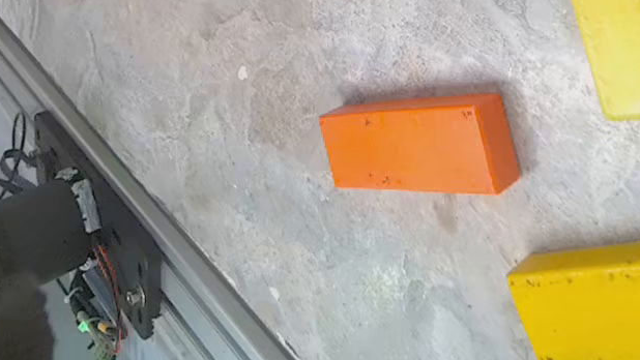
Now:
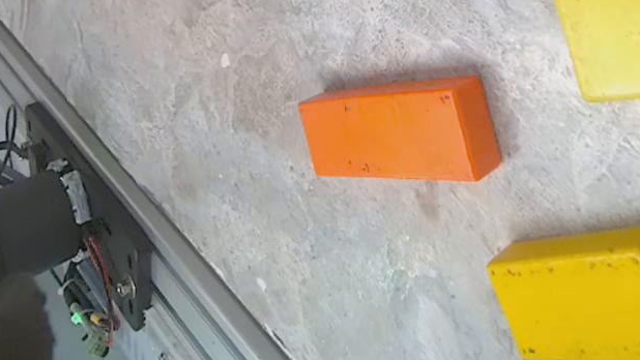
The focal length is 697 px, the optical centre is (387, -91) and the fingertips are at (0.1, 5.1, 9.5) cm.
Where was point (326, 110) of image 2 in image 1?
[347, 123]
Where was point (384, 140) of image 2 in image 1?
[405, 153]
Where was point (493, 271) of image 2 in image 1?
[512, 282]
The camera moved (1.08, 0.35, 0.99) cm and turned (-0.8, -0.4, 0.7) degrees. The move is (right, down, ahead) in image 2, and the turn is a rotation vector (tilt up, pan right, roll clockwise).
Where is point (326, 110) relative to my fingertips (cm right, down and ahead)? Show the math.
In image 1: (347, 123)
Lens distortion: small
Without the rotation = (347, 123) rotated by (0.8, 0.4, -0.7) degrees = (355, 113)
Shift in x = 355 - 326 = 29 px
Pixels from centre = 355 - 387 = -32 px
Depth = (focal length · move right - pixels from centre · move ahead) / shift = (697 · 1.08 - (-32) · 0.99) / 29 = (752.76 - (-31.68)) / 29 = 784.44 / 29 = 27.0 cm
Right of the camera ≈ -2.4 cm
Down from the camera ≈ 7.3 cm
From the fingertips = (right, down, depth) - fingertips = (-2.4, 7.3, 27.0) - (0.1, 5.1, 9.5) = (-2.5, 2.2, 17.5) cm
If I closed now, would that point be between the fingertips? no
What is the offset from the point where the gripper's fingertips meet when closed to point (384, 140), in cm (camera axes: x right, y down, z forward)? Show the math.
In image 1: (405, 153)
Lens distortion: small
Without the rotation = (405, 153) rotated by (0.8, 0.4, -0.7) degrees = (413, 142)
Shift in x = 413 - 384 = 29 px
Pixels from centre = 413 - 387 = 26 px
Depth = (focal length · move right - pixels from centre · move ahead) / shift = (697 · 1.08 - 26 · 0.99) / 29 = (752.76 - 25.74) / 29 = 727.02 / 29 = 25.1 cm
Right of the camera ≈ -0.1 cm
Down from the camera ≈ 7.7 cm
From the fingertips = (right, down, depth) - fingertips = (-0.1, 7.7, 25.1) - (0.1, 5.1, 9.5) = (-0.2, 2.6, 15.6) cm
If I closed now, would that point be between the fingertips? no
